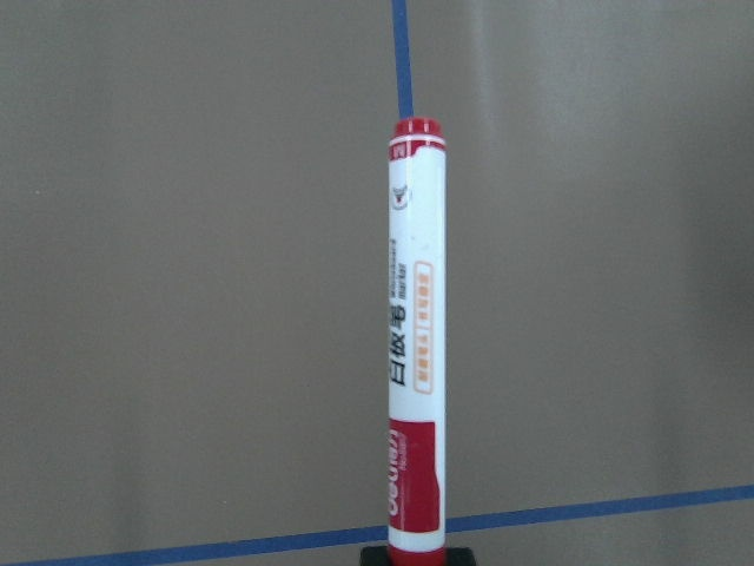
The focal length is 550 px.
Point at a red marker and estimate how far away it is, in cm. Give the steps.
Pixel: (417, 144)
Endpoints: (389, 341), (444, 341)
Span in the image = 444 − 389 = 55 px
Real span ≈ 1.4 cm
Distance from the camera = focal length × real span / span in the image = 550 × 1.4 / 55 = 14.0 cm
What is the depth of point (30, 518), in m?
0.348
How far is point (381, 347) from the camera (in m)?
0.375
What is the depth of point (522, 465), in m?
0.384
